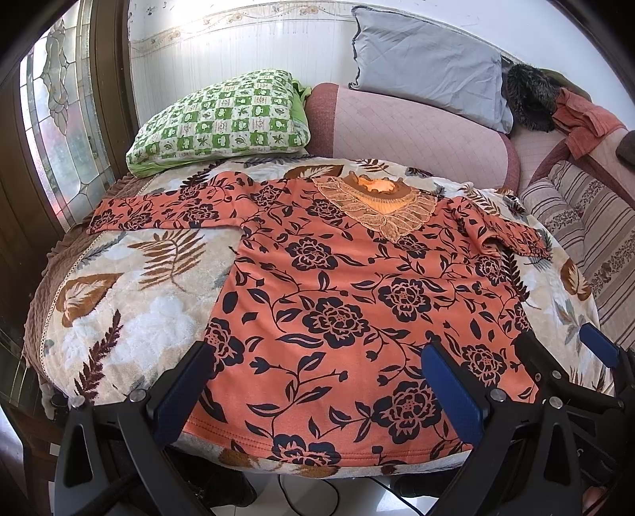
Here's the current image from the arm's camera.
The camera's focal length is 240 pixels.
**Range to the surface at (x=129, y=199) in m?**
0.454 m

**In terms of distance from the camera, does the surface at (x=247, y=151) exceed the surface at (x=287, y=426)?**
yes

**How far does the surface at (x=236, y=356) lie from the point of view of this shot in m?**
0.246 m

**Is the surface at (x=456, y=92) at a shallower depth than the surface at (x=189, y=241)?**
no

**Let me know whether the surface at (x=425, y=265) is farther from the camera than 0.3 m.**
yes

